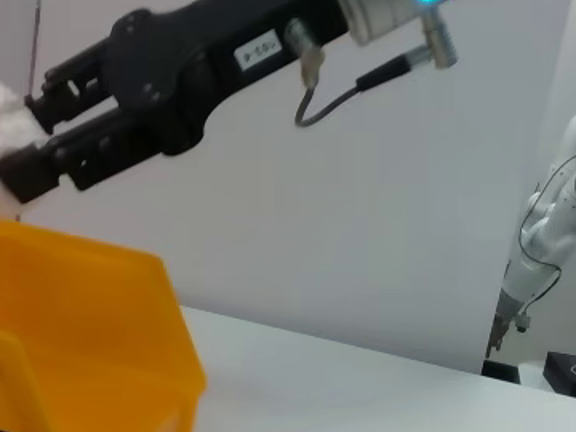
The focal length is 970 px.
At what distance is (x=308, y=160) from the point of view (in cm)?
76.2

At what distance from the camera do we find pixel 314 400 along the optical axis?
2.112 ft

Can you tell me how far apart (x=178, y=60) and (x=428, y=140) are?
1.216ft

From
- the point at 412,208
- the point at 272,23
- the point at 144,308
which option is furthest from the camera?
the point at 412,208

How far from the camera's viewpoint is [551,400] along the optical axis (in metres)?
0.718

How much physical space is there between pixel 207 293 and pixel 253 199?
8.8 cm

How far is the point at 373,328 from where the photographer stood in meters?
0.779

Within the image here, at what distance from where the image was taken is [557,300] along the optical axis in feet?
7.901

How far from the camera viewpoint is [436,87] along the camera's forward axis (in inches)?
28.95

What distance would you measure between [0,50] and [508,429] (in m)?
0.461

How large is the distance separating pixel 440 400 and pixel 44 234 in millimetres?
319

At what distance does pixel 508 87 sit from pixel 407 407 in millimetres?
250

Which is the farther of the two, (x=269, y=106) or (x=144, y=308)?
(x=269, y=106)

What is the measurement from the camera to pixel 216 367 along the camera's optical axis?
0.675 m

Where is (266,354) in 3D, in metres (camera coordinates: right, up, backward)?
(-0.016, -0.102, -0.711)

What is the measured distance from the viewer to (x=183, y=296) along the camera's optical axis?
80.1 cm

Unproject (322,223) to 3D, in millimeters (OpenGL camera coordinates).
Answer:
(27, -6, -770)

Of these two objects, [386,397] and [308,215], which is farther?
[308,215]

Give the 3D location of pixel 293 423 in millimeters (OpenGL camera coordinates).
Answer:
(3, -130, -605)

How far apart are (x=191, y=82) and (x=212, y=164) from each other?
369 millimetres

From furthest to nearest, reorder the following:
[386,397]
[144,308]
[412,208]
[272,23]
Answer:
[412,208], [386,397], [144,308], [272,23]

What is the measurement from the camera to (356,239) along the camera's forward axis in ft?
2.519

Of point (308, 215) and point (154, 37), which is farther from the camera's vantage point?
point (308, 215)
